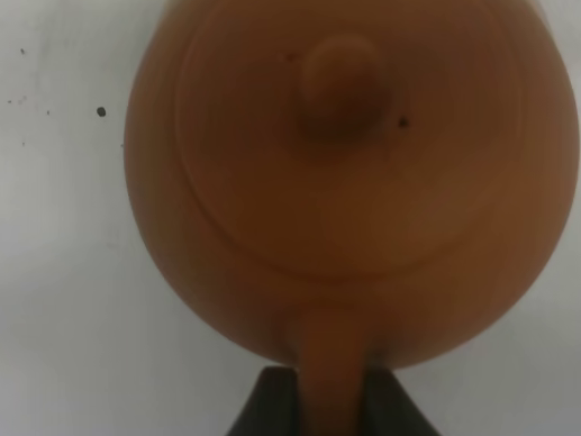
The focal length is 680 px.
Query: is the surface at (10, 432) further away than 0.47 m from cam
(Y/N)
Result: N
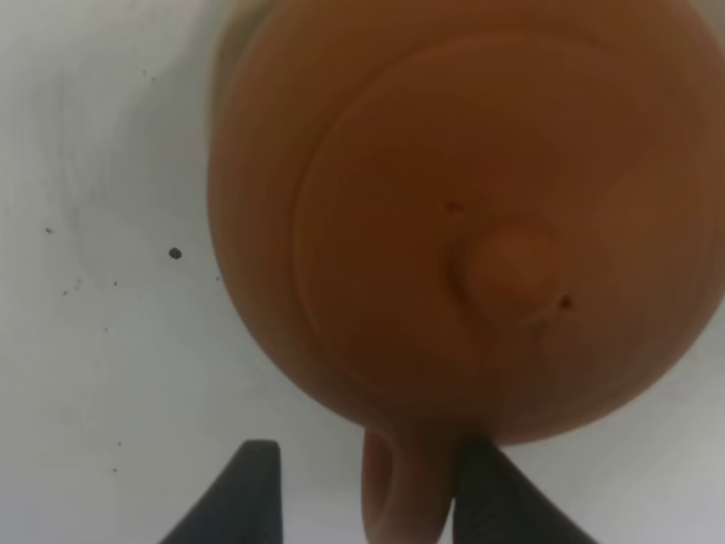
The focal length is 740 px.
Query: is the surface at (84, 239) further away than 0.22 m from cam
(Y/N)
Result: N
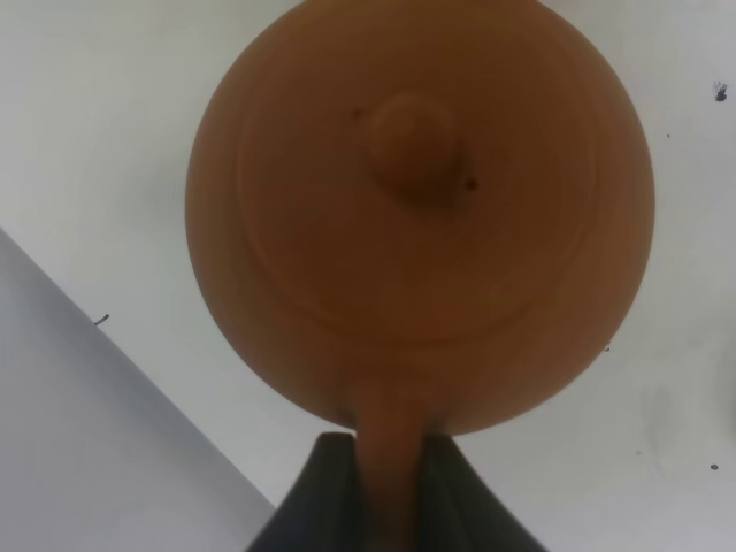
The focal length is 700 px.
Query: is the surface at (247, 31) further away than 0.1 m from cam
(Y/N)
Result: Y
